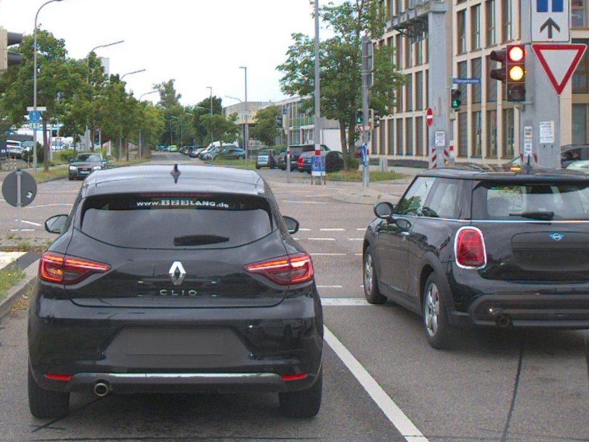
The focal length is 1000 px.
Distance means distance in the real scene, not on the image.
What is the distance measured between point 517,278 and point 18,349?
390 cm

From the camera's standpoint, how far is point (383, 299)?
1060 centimetres

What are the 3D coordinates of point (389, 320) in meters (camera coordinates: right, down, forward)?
(0.89, 0.88, 9.61)

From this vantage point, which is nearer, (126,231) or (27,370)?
(126,231)

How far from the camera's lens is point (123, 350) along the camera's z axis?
523cm

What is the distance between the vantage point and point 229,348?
5405mm

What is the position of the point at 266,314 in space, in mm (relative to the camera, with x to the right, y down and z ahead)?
(-155, 478, 5422)

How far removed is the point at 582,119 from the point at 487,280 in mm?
53647

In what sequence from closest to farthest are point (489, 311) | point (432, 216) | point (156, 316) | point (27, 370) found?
1. point (156, 316)
2. point (27, 370)
3. point (489, 311)
4. point (432, 216)

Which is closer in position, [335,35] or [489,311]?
[489,311]

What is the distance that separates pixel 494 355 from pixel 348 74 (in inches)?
1929

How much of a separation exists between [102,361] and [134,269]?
0.48m

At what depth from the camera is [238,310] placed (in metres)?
5.37

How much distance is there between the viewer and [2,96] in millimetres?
54357

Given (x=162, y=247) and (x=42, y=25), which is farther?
(x=42, y=25)

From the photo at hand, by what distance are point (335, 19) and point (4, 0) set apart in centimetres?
4811

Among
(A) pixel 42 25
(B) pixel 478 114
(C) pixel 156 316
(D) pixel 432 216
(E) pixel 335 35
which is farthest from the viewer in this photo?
(B) pixel 478 114

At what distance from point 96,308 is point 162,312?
360 mm

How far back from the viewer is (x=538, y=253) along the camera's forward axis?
793cm

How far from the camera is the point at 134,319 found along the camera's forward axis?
210 inches

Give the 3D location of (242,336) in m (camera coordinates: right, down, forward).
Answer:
(-0.28, 0.58, 5.30)

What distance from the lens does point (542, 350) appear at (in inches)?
323

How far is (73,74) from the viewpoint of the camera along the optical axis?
55.7 m
